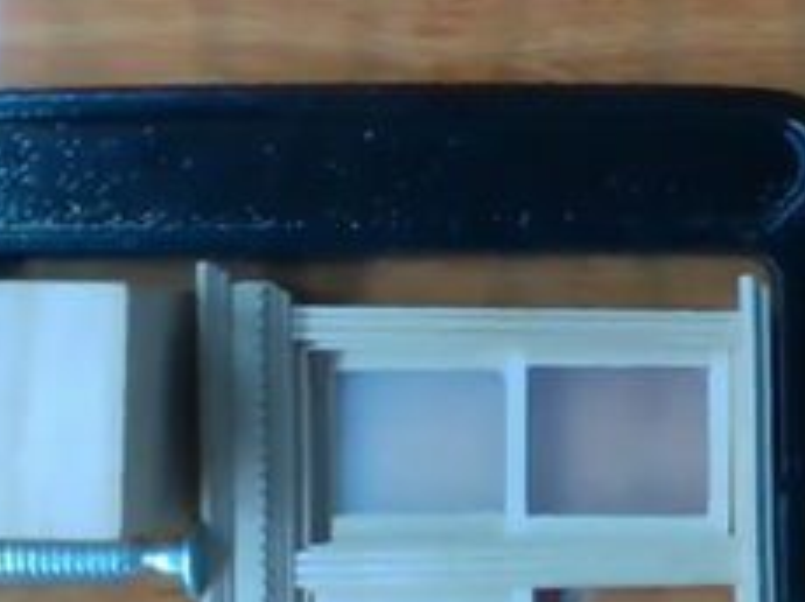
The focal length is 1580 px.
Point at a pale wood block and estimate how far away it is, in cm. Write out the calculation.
Position in the image: (29, 369)
Edge pixels: (29, 536), (35, 281)
Apparent size = √((35 − 29)² + (536 − 281)²) = 255 px
Actual size ≈ 6.0 cm
Distance from the camera = focal length × actual size / apparent size = 1580 × 6.0 / 255 = 37.2 cm
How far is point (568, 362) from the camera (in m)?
0.421
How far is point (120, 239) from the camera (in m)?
0.417
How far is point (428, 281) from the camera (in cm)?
43.0
